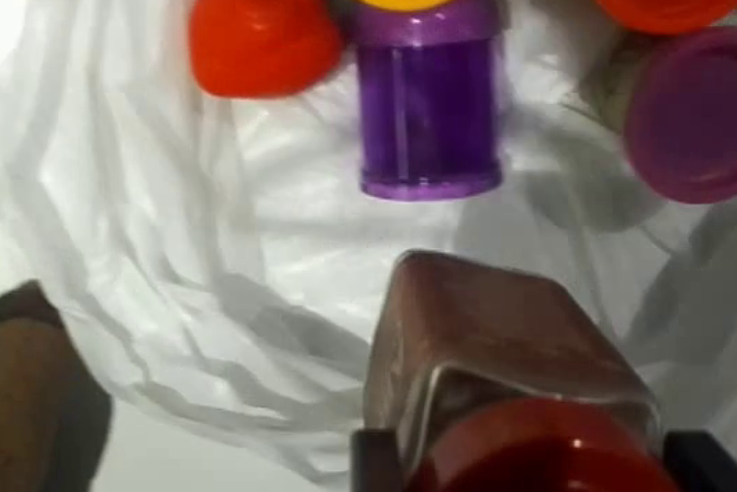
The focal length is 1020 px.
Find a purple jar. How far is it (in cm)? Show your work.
Pixel: (430, 51)
Edges: (426, 10), (436, 199)
Apparent span = √((436 - 426)² + (199 - 10)²) = 189 px
Real span ≈ 5.5 cm
Distance from the camera = focal length × real span / apparent span = 1020 × 5.5 / 189 = 29.7 cm
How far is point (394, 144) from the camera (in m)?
0.31
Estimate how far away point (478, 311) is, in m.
0.19
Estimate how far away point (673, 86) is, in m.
0.29
